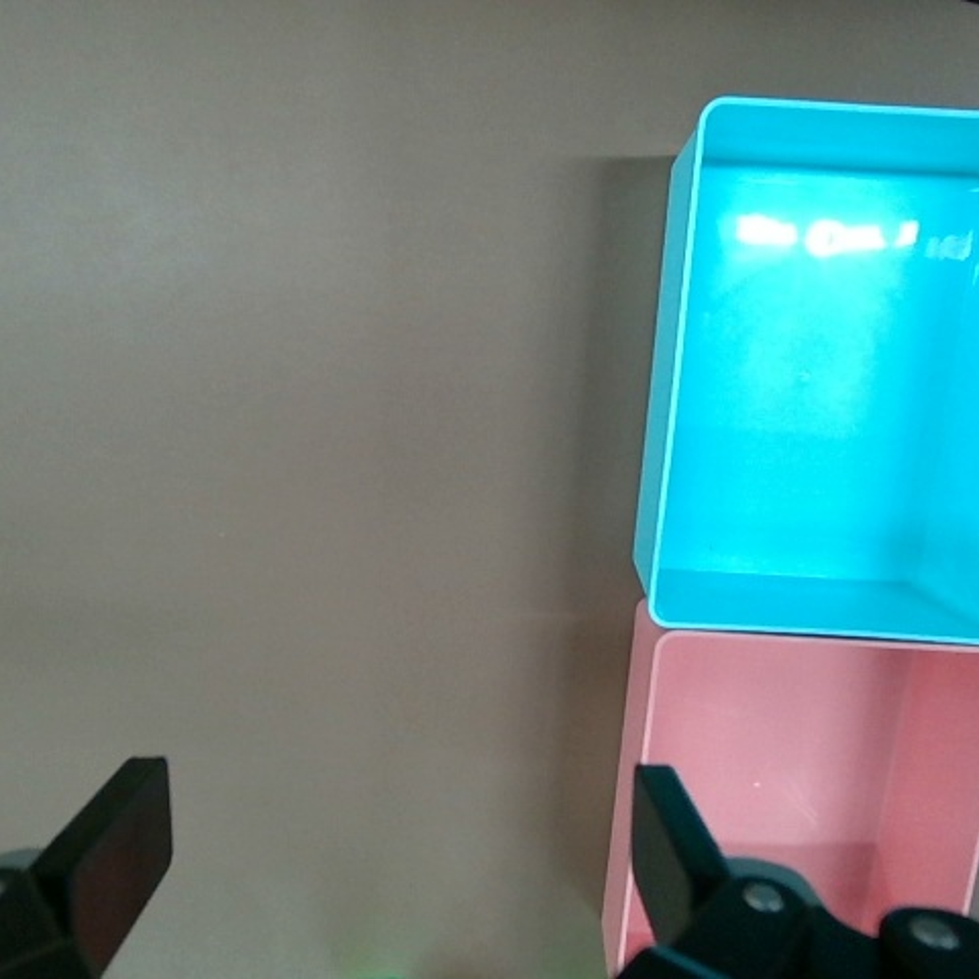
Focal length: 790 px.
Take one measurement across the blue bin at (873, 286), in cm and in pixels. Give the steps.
Physical span ≈ 32.5 cm
Edges: (843, 636), (895, 108)
Apparent span = √((895 - 843)² + (636 - 108)²) = 531 px
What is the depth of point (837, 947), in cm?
10.1
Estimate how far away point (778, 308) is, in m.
0.57
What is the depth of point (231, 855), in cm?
65.7
